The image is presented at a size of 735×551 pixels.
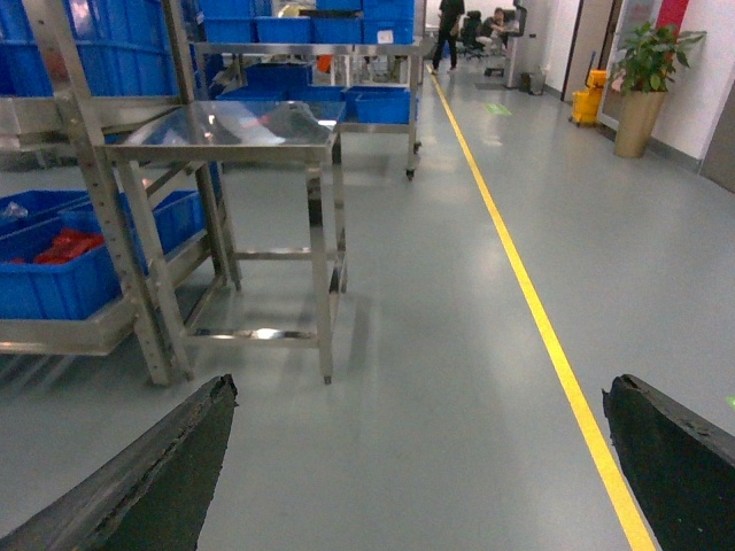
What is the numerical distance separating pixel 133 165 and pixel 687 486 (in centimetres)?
132.4

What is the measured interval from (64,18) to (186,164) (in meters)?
0.52

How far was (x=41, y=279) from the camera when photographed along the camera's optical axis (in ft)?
3.87

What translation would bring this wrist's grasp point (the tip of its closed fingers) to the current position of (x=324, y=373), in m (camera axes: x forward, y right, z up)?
(1.415, -0.175, -0.267)

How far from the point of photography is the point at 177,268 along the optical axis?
1702 mm

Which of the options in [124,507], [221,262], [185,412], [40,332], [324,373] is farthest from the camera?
[221,262]

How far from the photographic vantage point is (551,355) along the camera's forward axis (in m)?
1.69

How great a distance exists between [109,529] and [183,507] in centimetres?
1.9

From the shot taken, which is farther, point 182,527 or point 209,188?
point 209,188

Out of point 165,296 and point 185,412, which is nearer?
point 185,412

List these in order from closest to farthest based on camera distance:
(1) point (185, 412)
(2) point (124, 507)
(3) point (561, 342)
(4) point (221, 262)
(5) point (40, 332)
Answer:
(2) point (124, 507) → (1) point (185, 412) → (5) point (40, 332) → (3) point (561, 342) → (4) point (221, 262)

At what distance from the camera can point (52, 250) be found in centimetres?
149.5

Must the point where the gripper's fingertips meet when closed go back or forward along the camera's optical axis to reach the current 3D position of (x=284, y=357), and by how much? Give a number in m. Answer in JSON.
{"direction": "forward", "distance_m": 1.565}

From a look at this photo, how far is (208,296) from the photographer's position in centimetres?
188.7

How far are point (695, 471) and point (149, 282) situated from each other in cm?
149.5

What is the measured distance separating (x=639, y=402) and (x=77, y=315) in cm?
142.9

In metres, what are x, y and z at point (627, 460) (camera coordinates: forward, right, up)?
(0.094, 0.052, -0.036)

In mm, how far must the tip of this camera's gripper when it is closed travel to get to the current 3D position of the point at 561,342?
1805

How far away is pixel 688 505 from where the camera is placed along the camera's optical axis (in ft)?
0.26

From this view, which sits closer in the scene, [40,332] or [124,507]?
[124,507]

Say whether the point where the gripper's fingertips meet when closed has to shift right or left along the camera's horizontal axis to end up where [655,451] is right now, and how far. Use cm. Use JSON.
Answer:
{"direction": "right", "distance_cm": 4.3}

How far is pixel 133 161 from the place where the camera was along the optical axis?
1157 millimetres

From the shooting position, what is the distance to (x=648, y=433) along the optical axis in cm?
8.7

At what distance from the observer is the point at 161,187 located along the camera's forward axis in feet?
4.33

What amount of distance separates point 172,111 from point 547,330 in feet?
5.17

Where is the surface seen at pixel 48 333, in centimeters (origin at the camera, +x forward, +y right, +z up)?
(122.8, -87.3, -12.8)

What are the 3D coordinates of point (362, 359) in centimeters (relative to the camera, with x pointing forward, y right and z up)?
(165.5, -4.6, -26.7)
